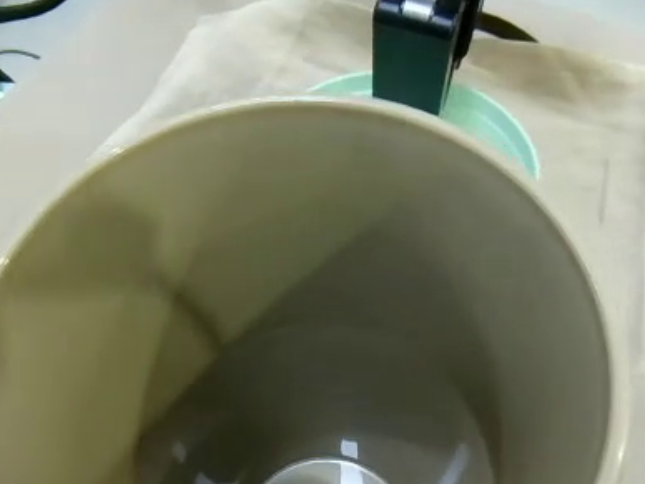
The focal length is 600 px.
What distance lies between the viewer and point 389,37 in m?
0.215

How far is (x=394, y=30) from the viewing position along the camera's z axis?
212 millimetres

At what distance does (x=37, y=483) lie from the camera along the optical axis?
8.9 cm

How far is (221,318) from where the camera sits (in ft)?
0.447

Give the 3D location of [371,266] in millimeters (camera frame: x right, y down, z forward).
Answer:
(11, 5, 131)

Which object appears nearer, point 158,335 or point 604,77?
point 158,335

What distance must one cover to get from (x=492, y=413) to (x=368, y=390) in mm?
37

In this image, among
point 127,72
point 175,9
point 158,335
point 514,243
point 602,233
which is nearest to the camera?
point 514,243

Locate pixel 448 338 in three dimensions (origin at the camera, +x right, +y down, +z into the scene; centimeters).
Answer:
(2.8, 2.1, 13.3)

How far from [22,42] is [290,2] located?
2185 mm

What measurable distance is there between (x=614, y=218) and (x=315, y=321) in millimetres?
213

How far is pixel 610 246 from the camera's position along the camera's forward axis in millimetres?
278

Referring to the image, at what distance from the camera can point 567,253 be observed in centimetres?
9.3

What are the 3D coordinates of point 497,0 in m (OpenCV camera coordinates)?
(0.135, -0.190, 0.434)

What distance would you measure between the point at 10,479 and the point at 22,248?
38 mm

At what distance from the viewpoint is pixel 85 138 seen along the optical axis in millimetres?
352

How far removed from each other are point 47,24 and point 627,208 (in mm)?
2446

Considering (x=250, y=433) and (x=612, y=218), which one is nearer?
(x=250, y=433)

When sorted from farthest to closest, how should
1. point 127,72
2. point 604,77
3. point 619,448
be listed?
point 127,72, point 604,77, point 619,448

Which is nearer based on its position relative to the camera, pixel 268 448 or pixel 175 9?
pixel 268 448

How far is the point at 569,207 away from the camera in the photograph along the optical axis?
0.294m

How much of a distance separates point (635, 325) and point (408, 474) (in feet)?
0.509

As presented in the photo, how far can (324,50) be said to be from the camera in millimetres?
375
